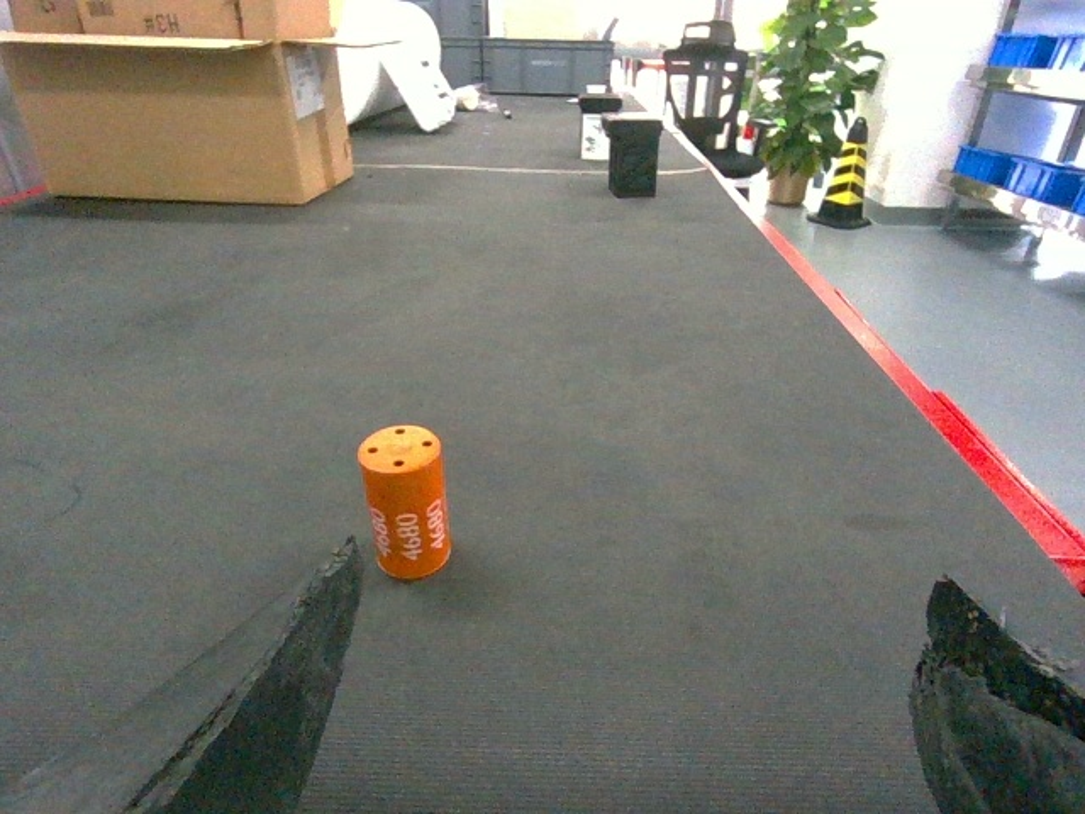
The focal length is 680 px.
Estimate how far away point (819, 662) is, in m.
0.358
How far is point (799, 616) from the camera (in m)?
0.384
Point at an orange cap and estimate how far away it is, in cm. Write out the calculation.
Pixel: (406, 504)
Opposite edges: (395, 426), (422, 578)
Apparent span = √((422 - 395)² + (578 - 426)²) = 154 px
Real span ≈ 9.1 cm
Depth = focal length × real span / apparent span = 680 × 9.1 / 154 = 40.2 cm
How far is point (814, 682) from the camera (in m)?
0.347
